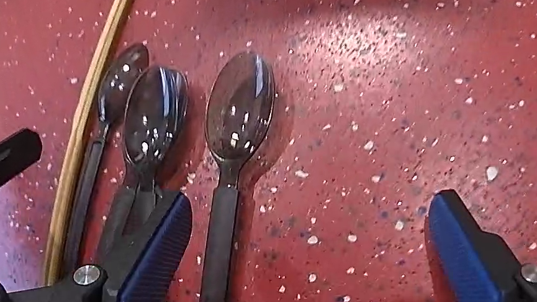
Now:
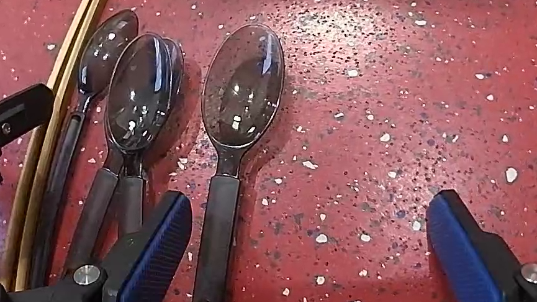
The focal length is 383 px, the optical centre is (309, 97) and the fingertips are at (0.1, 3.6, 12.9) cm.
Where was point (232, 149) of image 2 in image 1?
[231, 163]
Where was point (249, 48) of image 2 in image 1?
[245, 71]
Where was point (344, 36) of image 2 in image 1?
[331, 54]
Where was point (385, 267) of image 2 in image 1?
[370, 264]
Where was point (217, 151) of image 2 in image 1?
[219, 166]
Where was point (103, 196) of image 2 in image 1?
[123, 211]
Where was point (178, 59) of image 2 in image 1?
[183, 86]
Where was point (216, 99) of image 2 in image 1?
[217, 120]
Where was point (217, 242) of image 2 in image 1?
[220, 246]
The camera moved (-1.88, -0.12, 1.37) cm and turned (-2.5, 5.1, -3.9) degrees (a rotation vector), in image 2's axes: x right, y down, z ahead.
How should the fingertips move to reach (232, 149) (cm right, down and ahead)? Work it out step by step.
In image 1: (231, 163)
Lens distortion: small
With the camera's turn undone = (231, 163) rotated by (2.5, -5.1, 3.9) degrees = (192, 141)
Parallax in x = 192 − 232 = -40 px
Pixels from centre = 192 − 309 = -117 px
Depth = (focal length × move right − pixels from centre × move ahead) ÷ parallax = (383 × (-1.88) − (-117) × 1.37) ÷ (-40) = (-720.04 − (-160.29)) ÷ (-40) = -559.75 ÷ (-40) = 14.0 cm
Right of the camera = (x − centre x) × depth ÷ focal length = (232 − 309) × 14.0 ÷ 383 = -2.8 cm
Down from the camera = (y − centre y) × depth ÷ focal length = (149 − 97) × 14.0 ÷ 383 = 1.9 cm
Offset = (right, down, depth) − fingertips = (-2.8, 1.9, 14.0) − (0.1, 3.6, 12.9) = (-2.9, -1.7, 1.1) cm
Would the fingertips close on that exact spot? maybe
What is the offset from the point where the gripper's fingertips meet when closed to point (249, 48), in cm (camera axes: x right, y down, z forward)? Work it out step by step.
In image 1: (245, 71)
Lens distortion: small
With the camera's turn undone = (245, 71) rotated by (2.5, -5.1, 3.9) degrees = (212, 48)
Parallax in x = 212 − 249 = -37 px
Pixels from centre = 212 − 309 = -97 px
Depth = (focal length × move right − pixels from centre × move ahead) ÷ parallax = (383 × (-1.88) − (-97) × 1.37) ÷ (-37) = (-720.04 − (-132.89)) ÷ (-37) = -587.15 ÷ (-37) = 15.9 cm
Right of the camera = (x − centre x) × depth ÷ focal length = (249 − 309) × 15.9 ÷ 383 = -2.5 cm
Down from the camera = (y − centre y) × depth ÷ focal length = (48 − 97) × 15.9 ÷ 383 = -2.0 cm
Offset = (right, down, depth) − fingertips = (-2.5, -2.0, 15.9) − (0.1, 3.6, 12.9) = (-2.6, -5.6, 3.0) cm
Would the fingertips close on that exact spot? no
